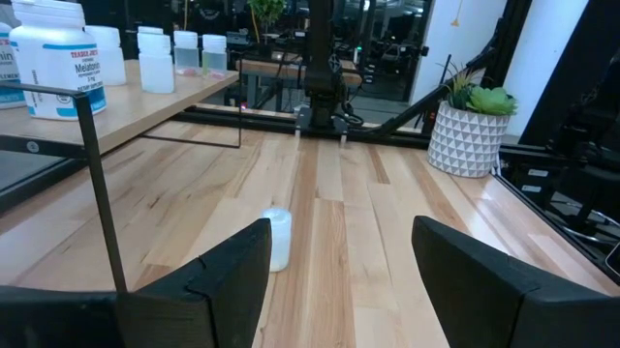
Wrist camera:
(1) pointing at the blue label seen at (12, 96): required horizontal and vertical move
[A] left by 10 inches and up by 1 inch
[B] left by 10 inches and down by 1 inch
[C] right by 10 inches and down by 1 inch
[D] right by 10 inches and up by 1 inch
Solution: [A] left by 10 inches and up by 1 inch
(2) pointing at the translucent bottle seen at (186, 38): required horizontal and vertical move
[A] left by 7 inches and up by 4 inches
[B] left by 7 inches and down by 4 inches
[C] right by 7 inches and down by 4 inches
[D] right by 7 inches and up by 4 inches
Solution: [A] left by 7 inches and up by 4 inches
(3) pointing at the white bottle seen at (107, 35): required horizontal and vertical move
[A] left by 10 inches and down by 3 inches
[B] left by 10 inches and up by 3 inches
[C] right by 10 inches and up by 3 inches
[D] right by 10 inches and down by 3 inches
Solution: [B] left by 10 inches and up by 3 inches
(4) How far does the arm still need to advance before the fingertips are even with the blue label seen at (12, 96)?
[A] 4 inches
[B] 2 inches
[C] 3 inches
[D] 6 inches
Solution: [D] 6 inches
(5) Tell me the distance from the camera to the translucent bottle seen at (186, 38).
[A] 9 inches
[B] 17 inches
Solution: [B] 17 inches
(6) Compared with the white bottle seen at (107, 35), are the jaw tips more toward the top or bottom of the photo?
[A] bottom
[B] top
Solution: [A] bottom
